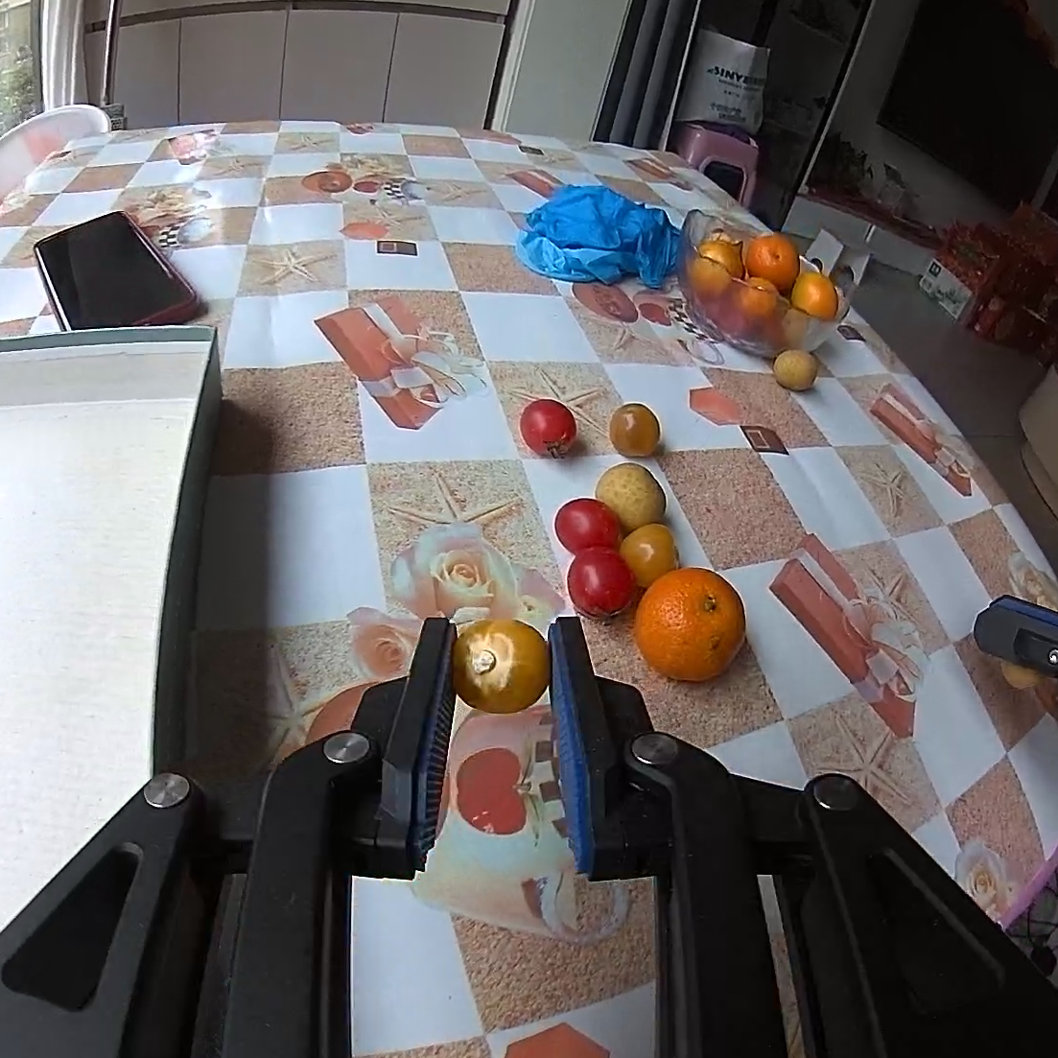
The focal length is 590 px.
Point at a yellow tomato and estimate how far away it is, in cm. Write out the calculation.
Position in the image: (500, 665)
Edges: (501, 618), (501, 714)
Size in pixels = 714 − 618 = 96 px
Physical size ≈ 1.9 cm
Depth = focal length × physical size ÷ size in pixels = 590 × 1.9 ÷ 96 = 11.7 cm
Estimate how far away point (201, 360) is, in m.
0.22
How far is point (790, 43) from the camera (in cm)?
153.6
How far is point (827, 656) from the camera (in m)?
0.21
